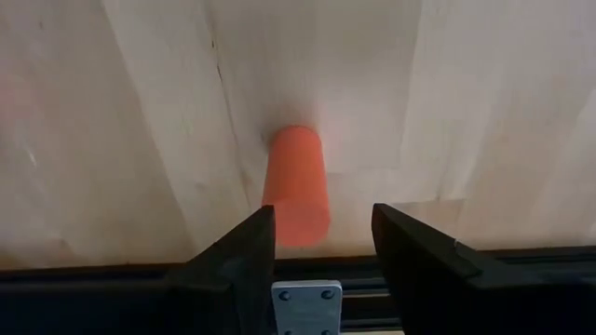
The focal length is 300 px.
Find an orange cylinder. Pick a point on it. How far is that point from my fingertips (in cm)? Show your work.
Where the fingertips would meet: at (323, 218), depth: about 10.9 cm
Orange cylinder: at (294, 192), depth: about 11.9 cm
Forward = object depth - fingertip depth = 11.9 - 10.9 = 1.0 cm
Right of the fingertips: about -1.0 cm
Down from the fingertips: about -0.9 cm
Distance = sqrt(forward^2 + right^2 + down^2) = sqrt(1.0^2 + (-1.0)^2 + (-0.9)^2) = 1.7 cm
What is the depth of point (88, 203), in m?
0.196
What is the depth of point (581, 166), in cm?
17.9
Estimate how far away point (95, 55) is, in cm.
14.5
